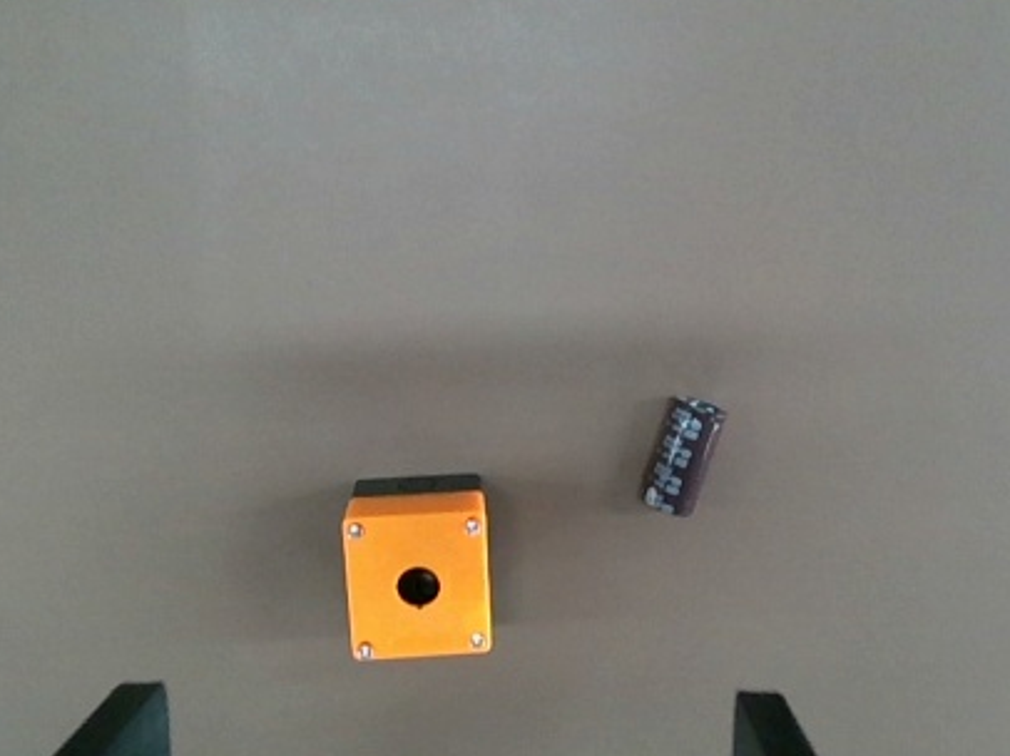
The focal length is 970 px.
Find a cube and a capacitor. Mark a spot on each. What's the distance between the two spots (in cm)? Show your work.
Cube: at (414, 570), depth ≈ 49.7 cm
Capacitor: at (685, 453), depth ≈ 52.1 cm
Difference in the image plane ≈ 15.5 cm
Depth difference = 52.1 - 49.7 = 2.4 cm
Straight-line distance = sqrt(difference in the image plane^2 + depth difference^2) = sqrt(15.5^2 + 2.4^2) = 15.7 cm
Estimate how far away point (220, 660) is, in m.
0.555
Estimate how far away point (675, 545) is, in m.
0.558
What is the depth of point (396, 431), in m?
0.533
